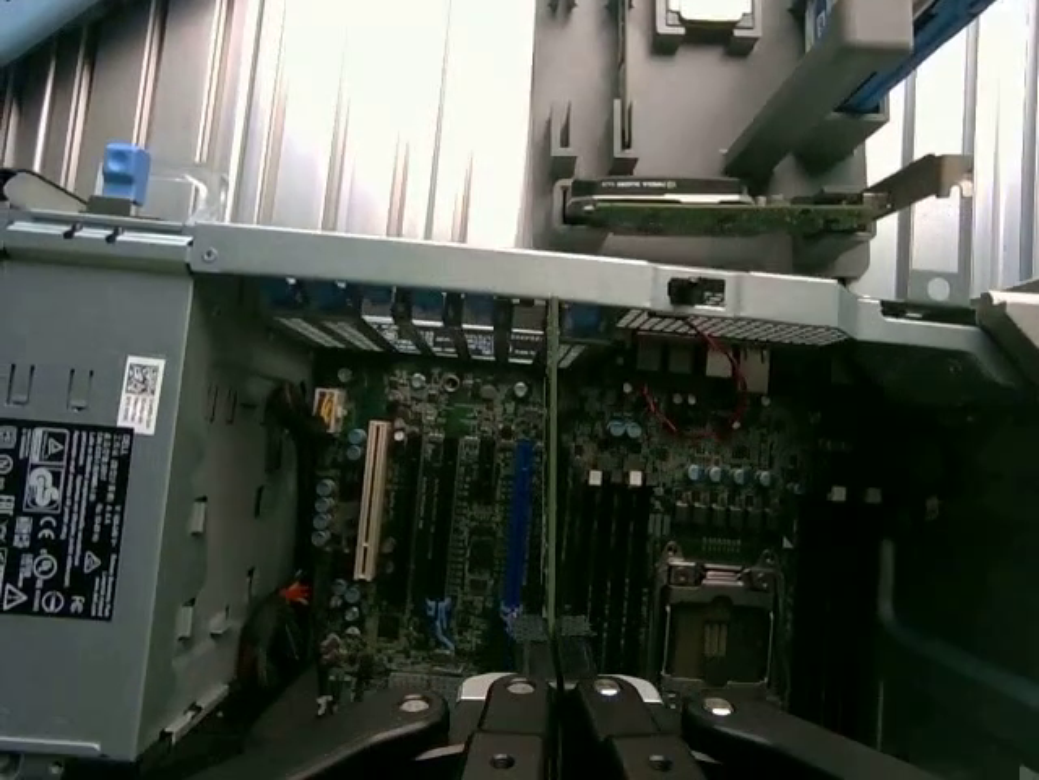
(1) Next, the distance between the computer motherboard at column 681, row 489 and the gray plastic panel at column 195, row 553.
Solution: 247 millimetres
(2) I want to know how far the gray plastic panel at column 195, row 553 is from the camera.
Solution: 239 millimetres
